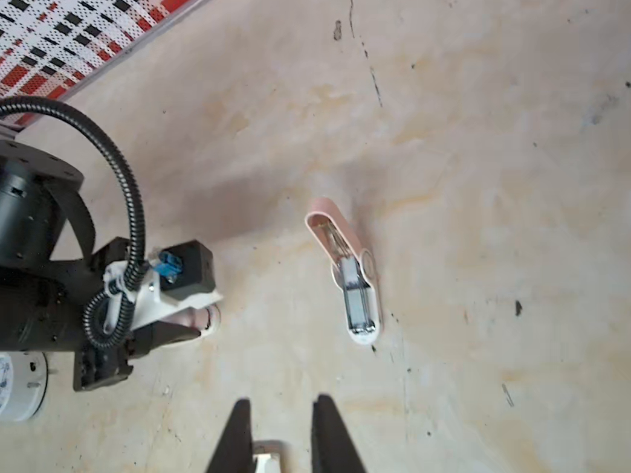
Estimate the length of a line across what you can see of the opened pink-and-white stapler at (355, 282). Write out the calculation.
Physical size ~ 10.8 cm
Edges: (322, 197), (377, 337)
Size in pixels = sqrt((377 - 322)**2 + (337 - 197)**2) = 150 px
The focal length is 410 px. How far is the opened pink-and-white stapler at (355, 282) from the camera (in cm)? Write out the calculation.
Distance = focal length * physical size / size in pixels = 410 * 10.8 / 150 = 29.5 cm
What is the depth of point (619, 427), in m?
0.224
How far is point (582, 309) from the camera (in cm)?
24.6
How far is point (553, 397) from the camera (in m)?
0.243
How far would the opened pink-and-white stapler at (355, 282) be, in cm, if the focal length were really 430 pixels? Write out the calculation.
Distance = focal length * physical size / size in pixels = 430 * 10.8 / 150 = 31.0 cm
